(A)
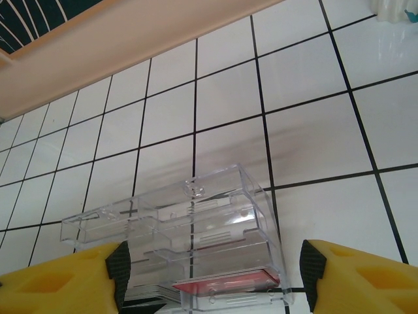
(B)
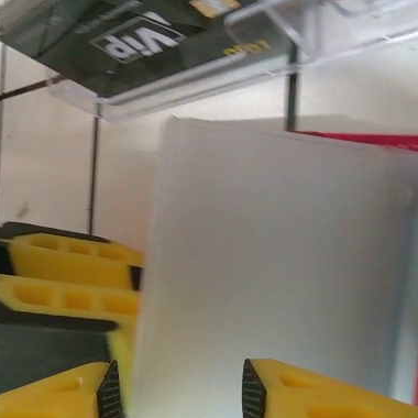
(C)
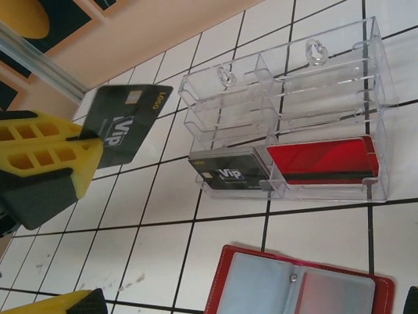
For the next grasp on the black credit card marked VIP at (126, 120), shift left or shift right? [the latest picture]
left
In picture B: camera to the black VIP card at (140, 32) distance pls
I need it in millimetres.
137 mm
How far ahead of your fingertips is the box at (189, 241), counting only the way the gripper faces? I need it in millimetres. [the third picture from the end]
159 mm
